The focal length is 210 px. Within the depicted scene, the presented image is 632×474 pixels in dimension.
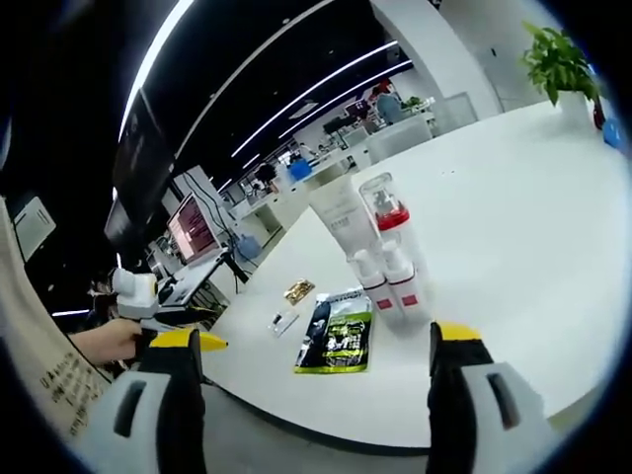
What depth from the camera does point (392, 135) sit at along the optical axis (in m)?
1.09

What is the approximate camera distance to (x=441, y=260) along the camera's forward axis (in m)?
0.27

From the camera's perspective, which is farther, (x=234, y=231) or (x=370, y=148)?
(x=234, y=231)

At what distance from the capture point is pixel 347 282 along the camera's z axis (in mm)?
375

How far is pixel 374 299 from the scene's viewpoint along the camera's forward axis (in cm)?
21.3

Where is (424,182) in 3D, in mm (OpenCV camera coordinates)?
(318, -158, 526)

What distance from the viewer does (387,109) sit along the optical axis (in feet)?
10.06

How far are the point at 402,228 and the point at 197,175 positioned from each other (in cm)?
461.0

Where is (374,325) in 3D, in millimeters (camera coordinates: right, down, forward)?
(82, 120, 255)

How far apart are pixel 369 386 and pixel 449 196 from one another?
41.2 cm

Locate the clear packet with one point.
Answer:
(281, 321)

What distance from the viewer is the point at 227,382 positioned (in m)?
0.30

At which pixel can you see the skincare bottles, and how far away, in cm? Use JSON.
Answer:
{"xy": [402, 284], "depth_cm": 18.6}

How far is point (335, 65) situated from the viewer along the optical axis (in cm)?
308.0

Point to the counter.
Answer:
(513, 197)

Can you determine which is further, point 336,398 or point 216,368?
point 216,368

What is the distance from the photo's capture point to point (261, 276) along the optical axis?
2.197 ft

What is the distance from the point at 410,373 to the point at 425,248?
215 millimetres

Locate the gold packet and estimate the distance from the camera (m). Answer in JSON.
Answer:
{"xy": [297, 290], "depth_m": 0.453}

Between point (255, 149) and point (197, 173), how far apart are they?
5.465ft

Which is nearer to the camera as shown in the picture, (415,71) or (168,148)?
(168,148)
